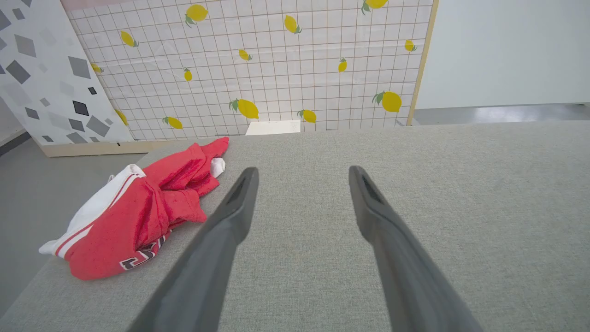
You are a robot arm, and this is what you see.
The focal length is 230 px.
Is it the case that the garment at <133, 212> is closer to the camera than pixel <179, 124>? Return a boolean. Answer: True
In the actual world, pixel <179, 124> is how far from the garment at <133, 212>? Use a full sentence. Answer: Between pixel <179, 124> and the garment at <133, 212>, the distance is 0.871 meters.
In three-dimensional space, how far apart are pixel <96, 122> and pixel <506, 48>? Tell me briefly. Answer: The estimated distance from pixel <506, 48> to pixel <96, 122> is 1.889 meters.
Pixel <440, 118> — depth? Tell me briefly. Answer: The picture puts pixel <440, 118> at a depth of 1.147 meters.
